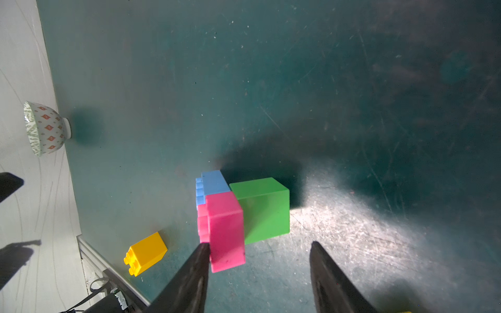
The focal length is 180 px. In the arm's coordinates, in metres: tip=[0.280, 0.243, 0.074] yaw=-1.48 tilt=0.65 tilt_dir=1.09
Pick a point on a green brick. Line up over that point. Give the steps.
Green brick: pixel (261, 196)
Spot straight below the gripper: (285, 221)
Offset right in the picture ~ -0.012 m
Offset up in the picture ~ 0.020 m
Picture right, in the arm's axes = (cos(yaw), sin(yaw)) = (cos(-1.48), sin(-1.48)) = (0.091, -0.996)
Picture up, in the arm's axes = (-sin(yaw), cos(yaw)) = (0.996, 0.091)
Move = offset right * picture right + offset up * picture up = -0.012 * (0.091, -0.996) + 0.020 * (0.996, 0.091) = (0.019, 0.014) m
New position = tip + move = (0.280, 0.243) + (0.019, 0.014) = (0.299, 0.257) m
Distance to move = sqrt(0.019**2 + 0.014**2) = 0.024 m
Lined up already (within 0.02 m)? 0.024 >= 0.02, so no
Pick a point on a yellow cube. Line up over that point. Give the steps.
Yellow cube: pixel (147, 252)
Spot straight below the gripper: (285, 221)
Offset right in the picture ~ -0.211 m
Offset up in the picture ~ -0.104 m
Picture right, in the arm's axes = (cos(yaw), sin(yaw)) = (cos(-1.48), sin(-1.48)) = (0.091, -0.996)
Picture up, in the arm's axes = (-sin(yaw), cos(yaw)) = (0.996, 0.091)
Move = offset right * picture right + offset up * picture up = -0.211 * (0.091, -0.996) + (-0.104) * (0.996, 0.091) = (-0.123, 0.201) m
New position = tip + move = (0.280, 0.243) + (-0.123, 0.201) = (0.157, 0.444) m
Distance to move = sqrt((-0.123)**2 + 0.201**2) = 0.236 m
Lined up already (within 0.02 m)? 0.236 >= 0.02, so no
